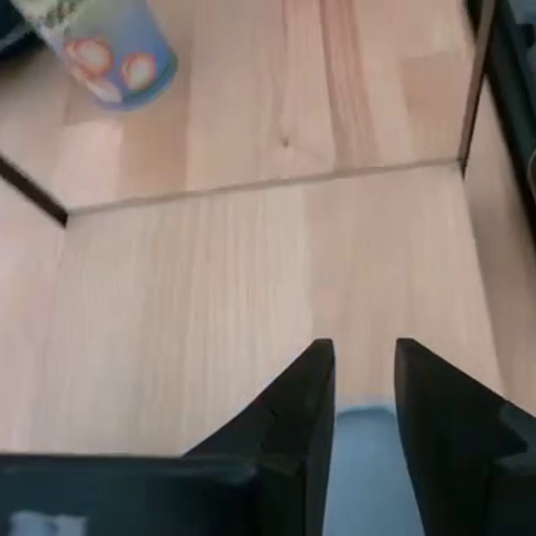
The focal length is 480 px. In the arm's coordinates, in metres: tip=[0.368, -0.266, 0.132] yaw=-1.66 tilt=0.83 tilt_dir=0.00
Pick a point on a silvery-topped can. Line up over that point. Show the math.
Silvery-topped can: at (101, 34)
Where the gripper would land: (364, 406)
Error right in the picture ~ -0.142 m
Error up in the picture ~ 0.217 m
Picture right, in the arm's axes = (cos(yaw), sin(yaw)) = (cos(-1.66), sin(-1.66)) = (-0.089, -0.996)
Picture up, in the arm's axes = (-sin(yaw), cos(yaw)) = (0.996, -0.089)
Move = error right * picture right + error up * picture up = -0.142 * (-0.089, -0.996) + 0.217 * (0.996, -0.089) = (0.229, 0.122) m
Target = tip + move = (0.368, -0.266) + (0.229, 0.122) = (0.597, -0.144) m
Length of the move = sqrt(0.229**2 + 0.122**2) = 0.259 m
Already lined up (within 0.02 m)? 0.259 >= 0.02, so no
